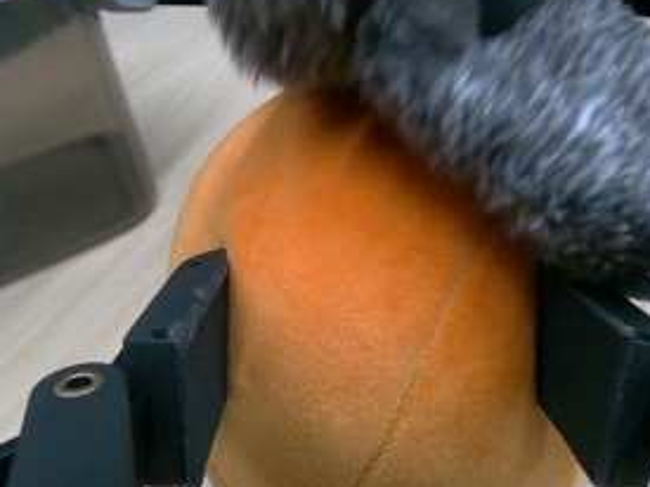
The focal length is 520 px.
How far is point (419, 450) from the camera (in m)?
0.08
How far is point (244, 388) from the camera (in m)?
0.09
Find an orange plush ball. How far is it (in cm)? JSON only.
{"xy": [362, 322], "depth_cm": 7.8}
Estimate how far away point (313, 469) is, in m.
0.08
